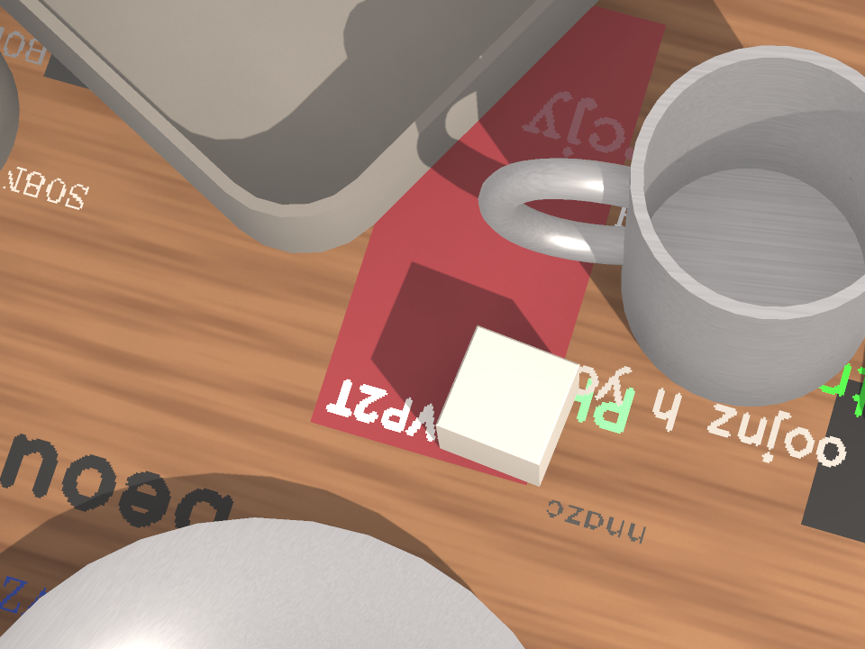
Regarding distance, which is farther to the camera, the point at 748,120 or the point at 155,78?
the point at 155,78

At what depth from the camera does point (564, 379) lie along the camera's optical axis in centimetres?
67.9

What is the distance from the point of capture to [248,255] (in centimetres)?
72.0

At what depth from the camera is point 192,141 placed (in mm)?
726

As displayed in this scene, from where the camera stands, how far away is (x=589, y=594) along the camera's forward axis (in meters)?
0.693

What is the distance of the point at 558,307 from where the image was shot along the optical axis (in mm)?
712

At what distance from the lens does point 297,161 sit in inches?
28.46

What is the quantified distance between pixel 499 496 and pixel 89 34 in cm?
16.8

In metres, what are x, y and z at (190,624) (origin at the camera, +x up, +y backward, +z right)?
(-0.075, -0.684, -0.061)

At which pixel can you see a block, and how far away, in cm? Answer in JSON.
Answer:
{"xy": [508, 406], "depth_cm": 67.8}

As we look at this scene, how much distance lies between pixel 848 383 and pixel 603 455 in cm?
6.6

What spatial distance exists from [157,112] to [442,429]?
4.35 inches

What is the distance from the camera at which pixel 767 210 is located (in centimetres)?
71.3

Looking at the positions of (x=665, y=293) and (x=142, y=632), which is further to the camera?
(x=142, y=632)

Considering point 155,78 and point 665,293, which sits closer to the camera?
point 665,293

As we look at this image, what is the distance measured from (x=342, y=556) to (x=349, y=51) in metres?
0.140

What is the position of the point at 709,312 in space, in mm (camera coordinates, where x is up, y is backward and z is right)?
(3, -628, 64)

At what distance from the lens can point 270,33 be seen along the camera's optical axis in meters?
0.733
